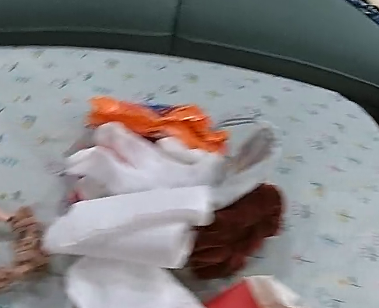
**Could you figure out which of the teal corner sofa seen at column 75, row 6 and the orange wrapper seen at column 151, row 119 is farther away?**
The teal corner sofa.

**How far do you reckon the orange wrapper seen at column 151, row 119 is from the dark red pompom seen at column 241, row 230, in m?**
0.113 meters.

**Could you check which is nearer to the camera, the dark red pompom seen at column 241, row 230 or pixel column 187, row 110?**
The dark red pompom seen at column 241, row 230.

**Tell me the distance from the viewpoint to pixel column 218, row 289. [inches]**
9.6 inches.

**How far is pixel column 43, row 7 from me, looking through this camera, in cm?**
72.7 centimeters.

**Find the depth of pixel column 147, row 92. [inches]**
15.5 inches.

